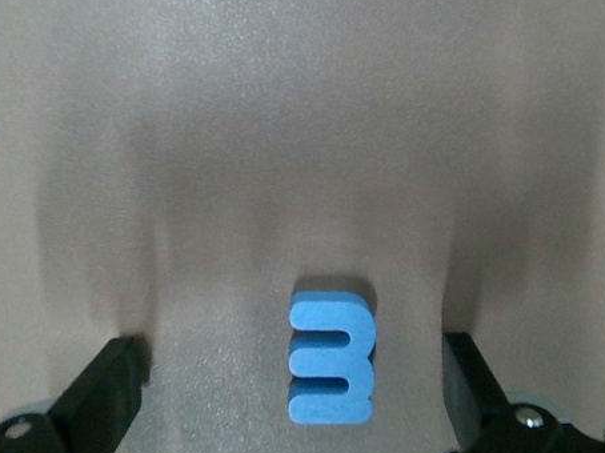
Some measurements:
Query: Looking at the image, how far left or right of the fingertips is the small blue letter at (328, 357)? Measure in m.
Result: Right by 0.011 m.
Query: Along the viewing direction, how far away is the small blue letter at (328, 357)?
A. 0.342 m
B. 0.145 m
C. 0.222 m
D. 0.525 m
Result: B.
